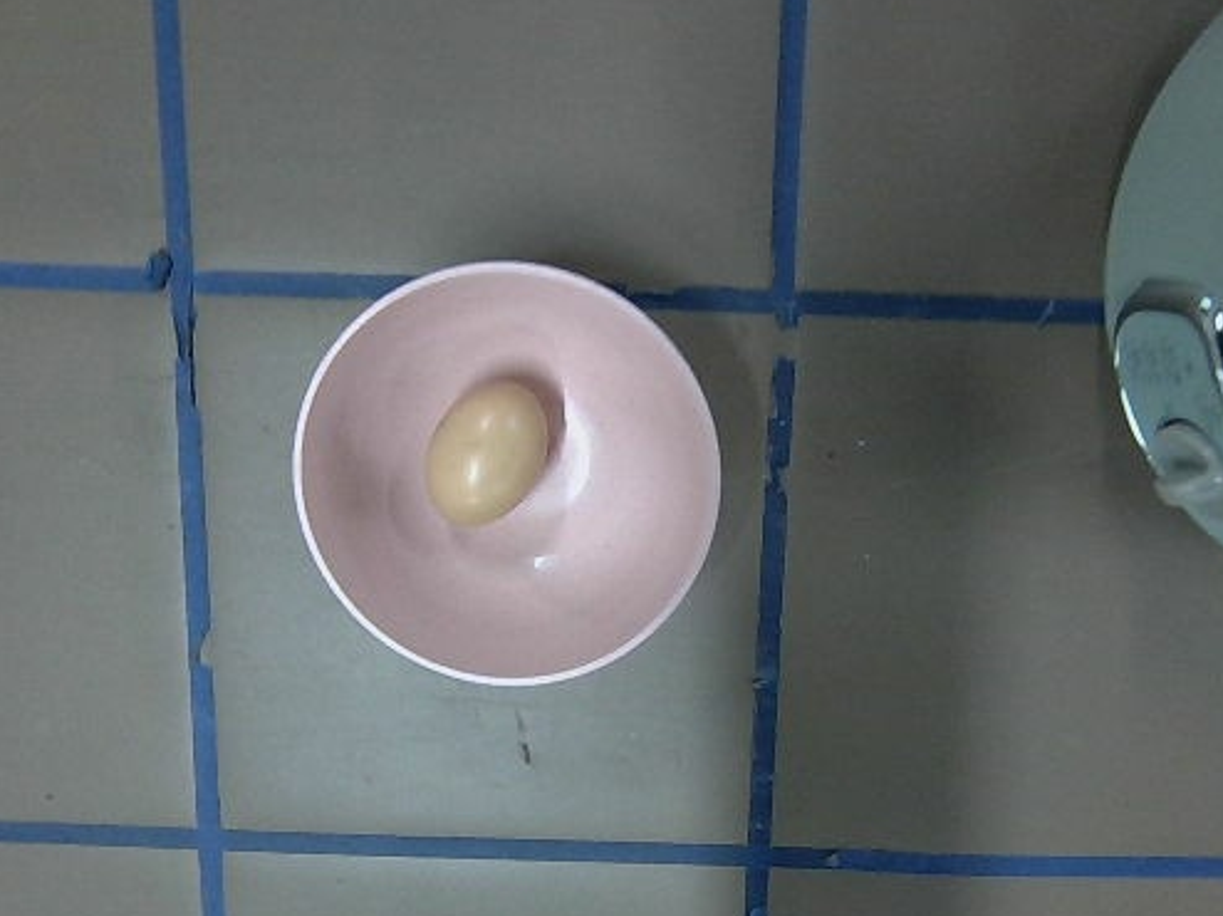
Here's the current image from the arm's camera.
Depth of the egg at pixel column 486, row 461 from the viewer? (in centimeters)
43.4 centimeters
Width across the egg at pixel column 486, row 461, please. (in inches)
2.3 inches
